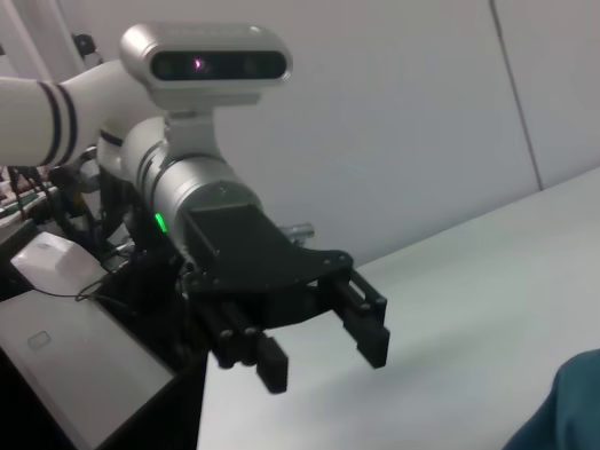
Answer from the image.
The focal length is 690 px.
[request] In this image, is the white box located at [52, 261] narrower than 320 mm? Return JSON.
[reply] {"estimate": true}
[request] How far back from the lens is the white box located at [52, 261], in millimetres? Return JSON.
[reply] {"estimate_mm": 1636}
